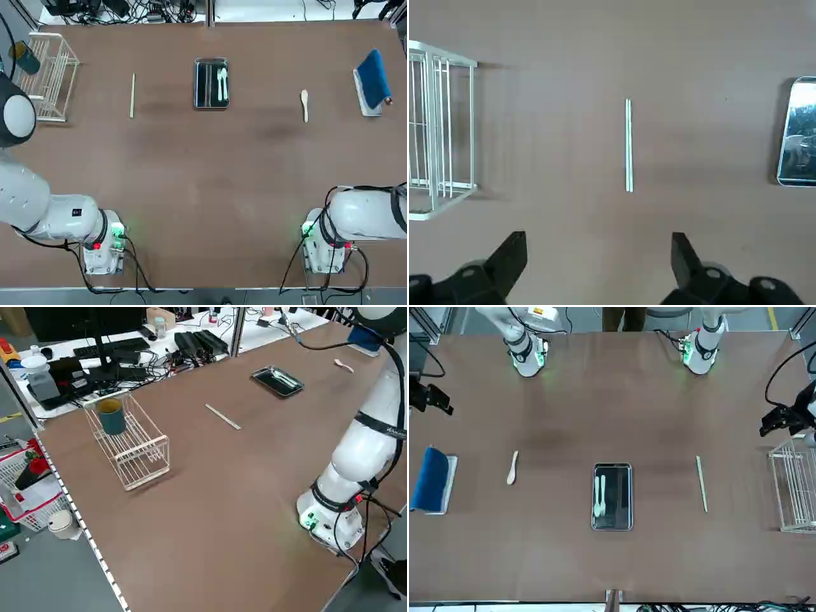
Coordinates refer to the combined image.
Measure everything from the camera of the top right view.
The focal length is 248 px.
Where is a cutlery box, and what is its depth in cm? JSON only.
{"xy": [798, 133], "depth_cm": 59.5}
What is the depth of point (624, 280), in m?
0.667
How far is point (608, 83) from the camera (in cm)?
58.3
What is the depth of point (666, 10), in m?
0.556
